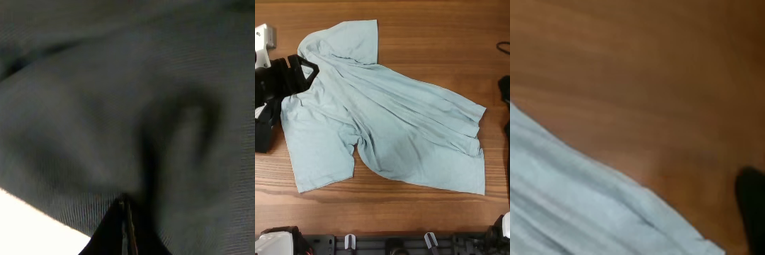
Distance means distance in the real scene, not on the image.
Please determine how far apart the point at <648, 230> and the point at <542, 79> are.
19.0 centimetres.
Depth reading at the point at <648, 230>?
54.0 centimetres.
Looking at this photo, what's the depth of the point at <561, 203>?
46.7 centimetres.
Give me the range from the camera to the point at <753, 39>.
77.0 centimetres.
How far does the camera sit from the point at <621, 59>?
57.1 centimetres.
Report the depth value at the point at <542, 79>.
48.6 centimetres.
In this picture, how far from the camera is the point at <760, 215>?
66.7 centimetres.
